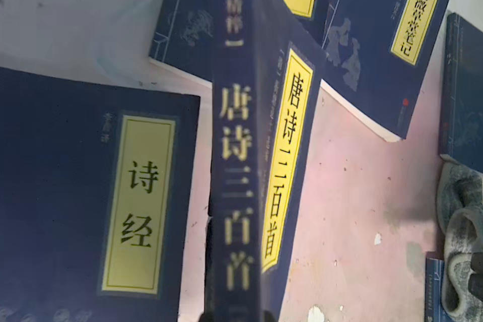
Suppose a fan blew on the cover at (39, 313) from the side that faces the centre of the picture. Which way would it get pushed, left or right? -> left
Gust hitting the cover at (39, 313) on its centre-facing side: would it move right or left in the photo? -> left
